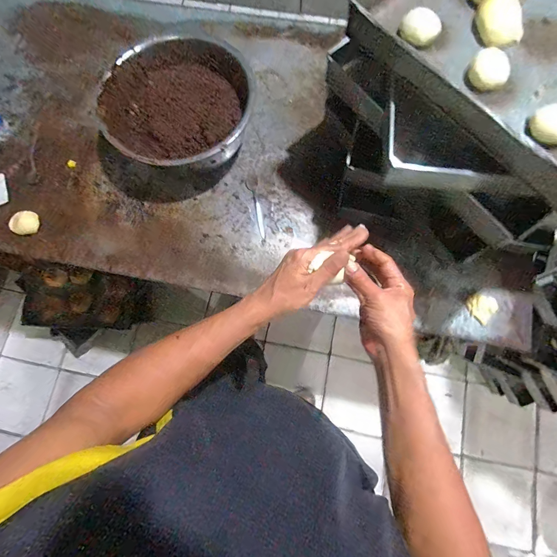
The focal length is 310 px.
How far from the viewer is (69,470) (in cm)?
22.3

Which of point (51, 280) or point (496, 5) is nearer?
point (496, 5)

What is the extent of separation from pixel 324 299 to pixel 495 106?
438mm

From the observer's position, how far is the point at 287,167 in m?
0.77

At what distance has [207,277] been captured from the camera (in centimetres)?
72.0

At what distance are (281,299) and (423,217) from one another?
43.9 cm

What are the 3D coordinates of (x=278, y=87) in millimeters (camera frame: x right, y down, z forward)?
(1, -506, 808)

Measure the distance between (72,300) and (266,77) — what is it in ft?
3.93

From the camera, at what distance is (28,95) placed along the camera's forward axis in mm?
800

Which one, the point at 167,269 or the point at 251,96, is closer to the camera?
the point at 251,96

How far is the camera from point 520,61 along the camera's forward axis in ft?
1.54

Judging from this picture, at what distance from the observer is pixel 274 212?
74.0 cm

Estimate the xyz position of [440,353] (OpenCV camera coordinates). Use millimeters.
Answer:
(447, 208, 843)

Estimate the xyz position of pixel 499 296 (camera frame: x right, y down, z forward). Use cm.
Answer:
(48.5, 4.1, 67.1)

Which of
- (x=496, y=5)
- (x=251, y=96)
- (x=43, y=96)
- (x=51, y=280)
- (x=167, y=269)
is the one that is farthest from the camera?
(x=51, y=280)

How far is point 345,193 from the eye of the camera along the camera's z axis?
2.234ft

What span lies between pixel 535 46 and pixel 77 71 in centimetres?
105.7

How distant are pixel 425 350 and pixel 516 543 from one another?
110.3 centimetres

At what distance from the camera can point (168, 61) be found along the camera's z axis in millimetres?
723

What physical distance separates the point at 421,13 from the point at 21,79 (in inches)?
38.49

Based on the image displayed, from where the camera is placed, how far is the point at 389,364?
1.201 ft

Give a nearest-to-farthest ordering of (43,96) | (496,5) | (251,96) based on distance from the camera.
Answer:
1. (496,5)
2. (251,96)
3. (43,96)

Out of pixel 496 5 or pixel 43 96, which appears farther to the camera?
pixel 43 96
